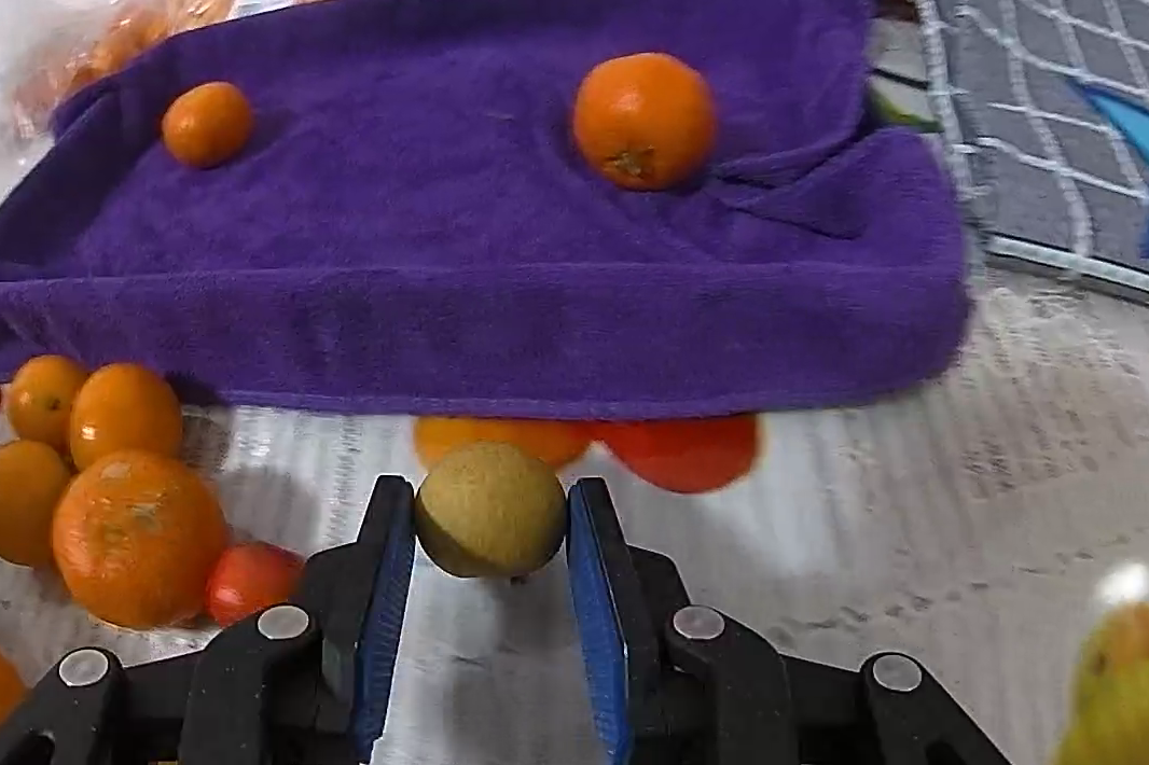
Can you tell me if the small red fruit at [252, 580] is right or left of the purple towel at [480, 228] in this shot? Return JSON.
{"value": "left"}

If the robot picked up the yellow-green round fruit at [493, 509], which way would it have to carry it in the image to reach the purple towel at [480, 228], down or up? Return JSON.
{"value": "up"}

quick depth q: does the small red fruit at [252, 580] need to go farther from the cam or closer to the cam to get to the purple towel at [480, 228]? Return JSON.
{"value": "farther"}

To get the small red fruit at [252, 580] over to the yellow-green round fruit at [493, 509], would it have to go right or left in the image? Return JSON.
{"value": "right"}

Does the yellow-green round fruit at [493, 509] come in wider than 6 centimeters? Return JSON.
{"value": false}

